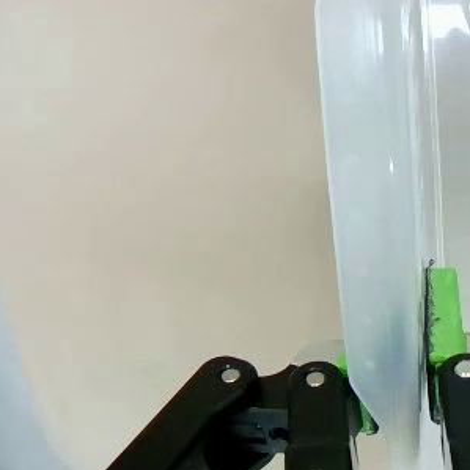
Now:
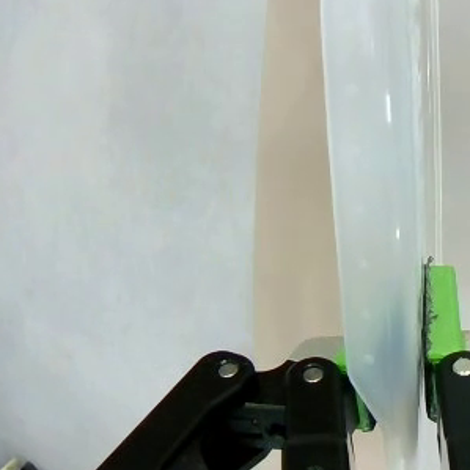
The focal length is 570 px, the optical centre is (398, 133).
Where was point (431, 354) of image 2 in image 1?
on the gripper
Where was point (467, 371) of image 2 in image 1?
on the gripper
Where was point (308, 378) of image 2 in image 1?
on the gripper
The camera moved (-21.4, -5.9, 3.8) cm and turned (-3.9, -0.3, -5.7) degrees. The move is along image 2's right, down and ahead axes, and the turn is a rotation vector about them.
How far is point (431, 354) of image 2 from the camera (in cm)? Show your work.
Match in image 1: it moves with the camera, so can't triangulate
Depth: about 10.8 cm
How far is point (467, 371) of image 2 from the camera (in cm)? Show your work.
Match in image 1: it moves with the camera, so can't triangulate
Depth: about 10.0 cm
